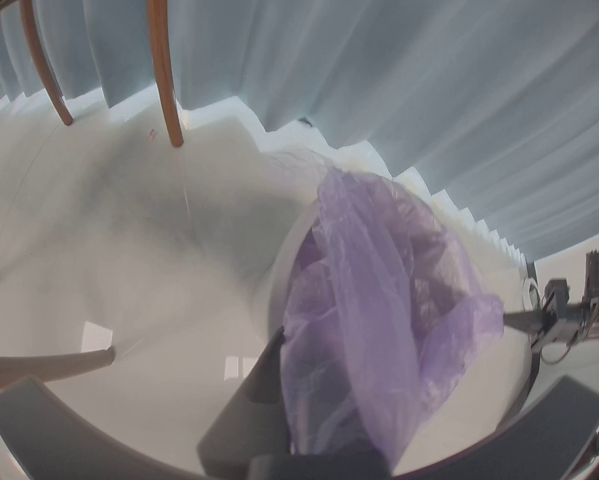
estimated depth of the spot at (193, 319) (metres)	0.275
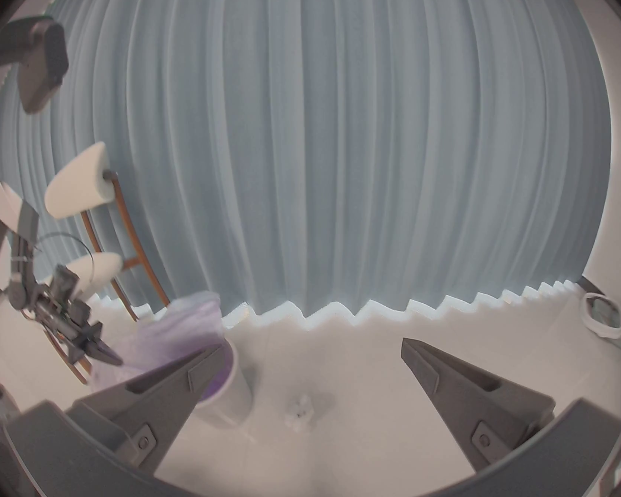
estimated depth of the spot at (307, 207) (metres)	0.573
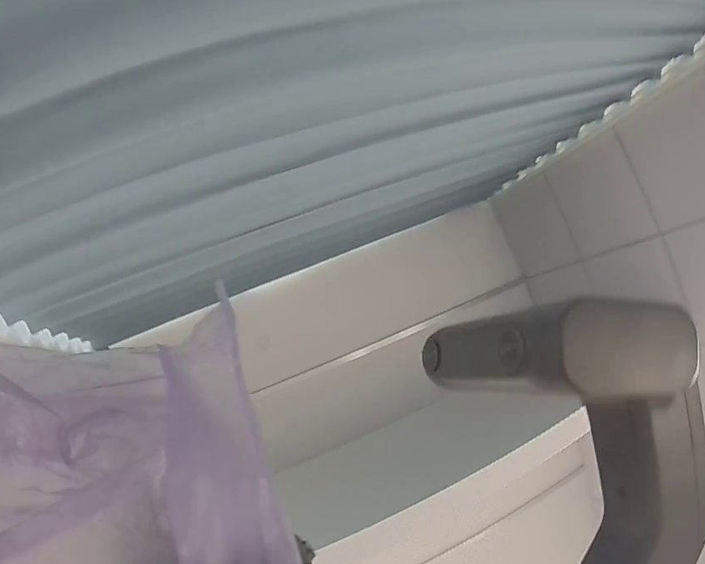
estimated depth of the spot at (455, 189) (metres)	2.184
